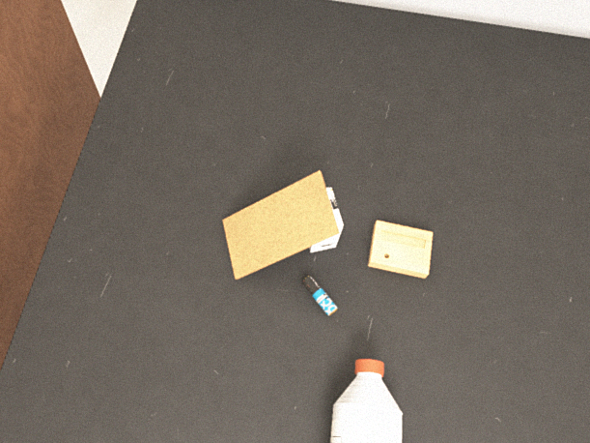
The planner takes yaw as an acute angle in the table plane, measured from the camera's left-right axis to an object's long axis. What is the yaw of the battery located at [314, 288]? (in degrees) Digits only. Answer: 52
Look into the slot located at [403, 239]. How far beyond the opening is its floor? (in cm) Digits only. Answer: 0.4
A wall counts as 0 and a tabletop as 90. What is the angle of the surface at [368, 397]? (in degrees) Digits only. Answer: 54
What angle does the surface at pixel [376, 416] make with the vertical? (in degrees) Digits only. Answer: 85
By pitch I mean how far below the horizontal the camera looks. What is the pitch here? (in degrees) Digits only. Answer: 65
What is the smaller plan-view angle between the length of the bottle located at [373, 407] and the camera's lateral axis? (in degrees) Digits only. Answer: 84
